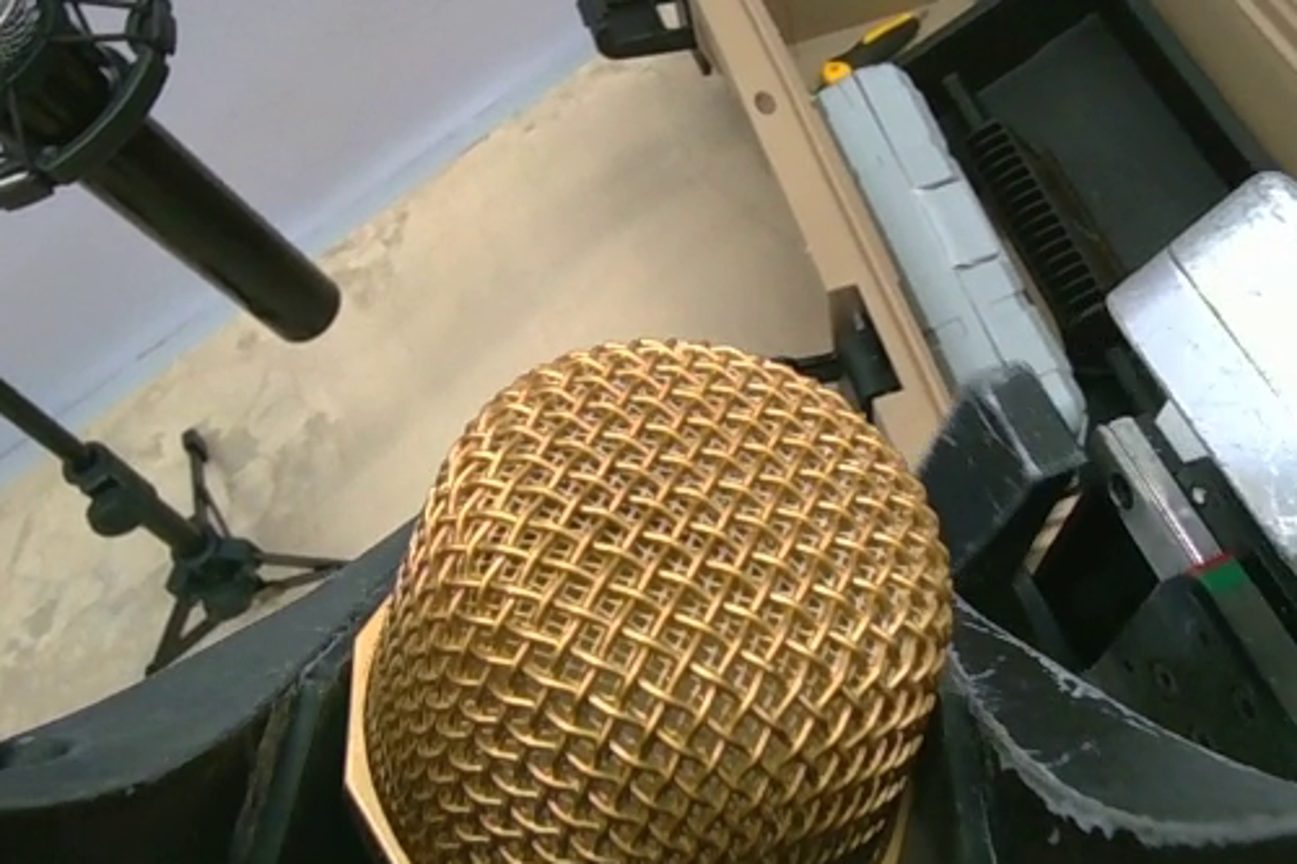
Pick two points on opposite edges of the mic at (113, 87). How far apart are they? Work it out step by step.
True span ≈ 6.6 cm
Edges: (57, 179), (165, 5)
Apparent span = √((165 - 57)² + (179 - 5)²) = 205 px
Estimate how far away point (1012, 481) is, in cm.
17.1
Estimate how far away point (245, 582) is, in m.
0.53
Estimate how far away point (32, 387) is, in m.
0.65
